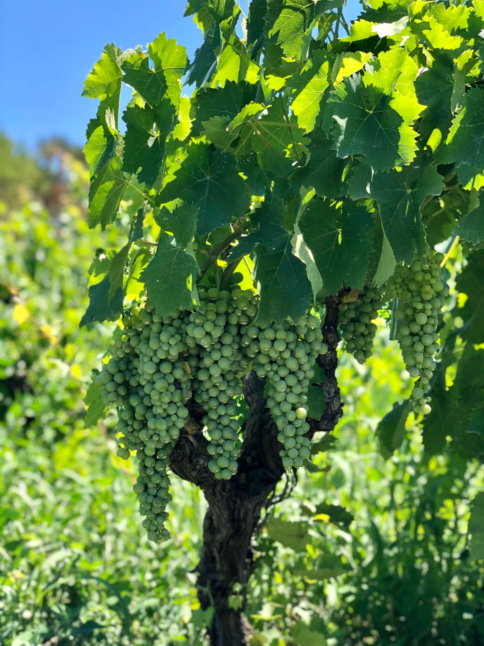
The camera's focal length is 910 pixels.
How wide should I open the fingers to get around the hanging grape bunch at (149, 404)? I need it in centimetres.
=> 10.9 cm.
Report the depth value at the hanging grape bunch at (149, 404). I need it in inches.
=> 45.6 in.
